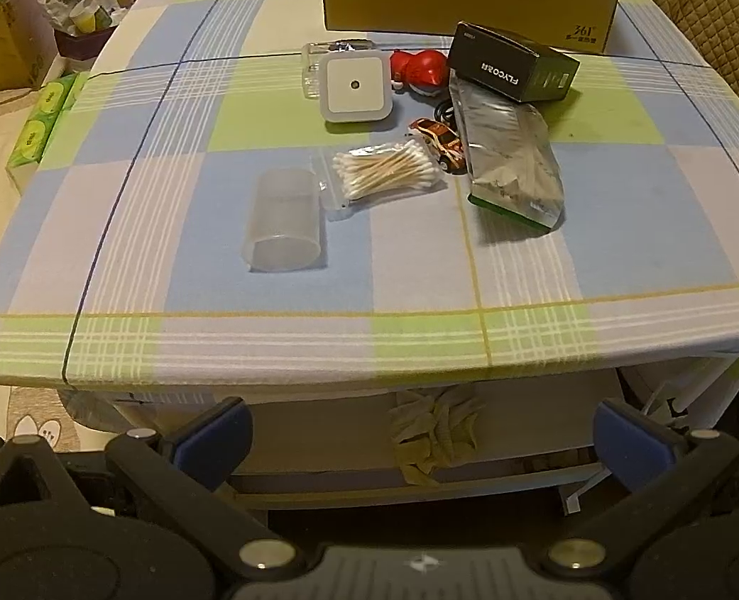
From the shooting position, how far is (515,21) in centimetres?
51.7

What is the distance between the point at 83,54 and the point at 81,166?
91.7 centimetres

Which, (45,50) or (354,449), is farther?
(45,50)

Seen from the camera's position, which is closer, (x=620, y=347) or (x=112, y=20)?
(x=620, y=347)

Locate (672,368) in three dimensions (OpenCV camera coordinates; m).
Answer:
(0.364, 0.088, 0.564)

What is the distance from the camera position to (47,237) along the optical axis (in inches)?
15.34

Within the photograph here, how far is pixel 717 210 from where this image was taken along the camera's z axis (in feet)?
1.27

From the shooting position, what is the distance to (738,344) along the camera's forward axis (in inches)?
12.81

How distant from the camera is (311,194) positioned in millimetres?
376

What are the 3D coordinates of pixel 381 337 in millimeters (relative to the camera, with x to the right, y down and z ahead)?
(7, 23, 332)

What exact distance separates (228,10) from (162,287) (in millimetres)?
441

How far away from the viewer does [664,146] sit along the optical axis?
0.44m

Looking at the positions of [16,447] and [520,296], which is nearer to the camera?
[16,447]

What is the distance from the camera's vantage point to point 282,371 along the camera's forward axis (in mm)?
321

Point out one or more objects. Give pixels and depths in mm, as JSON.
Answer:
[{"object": "small toy car", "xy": [444, 142], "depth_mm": 413}, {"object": "silver foil pouch", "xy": [509, 156], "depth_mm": 357}, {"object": "plaid tablecloth", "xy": [651, 220], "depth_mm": 383}, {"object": "white square night light", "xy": [355, 87], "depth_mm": 431}, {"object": "black box", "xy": [512, 62], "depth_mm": 381}, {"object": "red toy", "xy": [420, 68], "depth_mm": 451}]

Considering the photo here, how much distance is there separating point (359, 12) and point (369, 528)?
81.3 cm

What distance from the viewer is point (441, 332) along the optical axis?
0.33 metres

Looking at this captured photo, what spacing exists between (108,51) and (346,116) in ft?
1.23
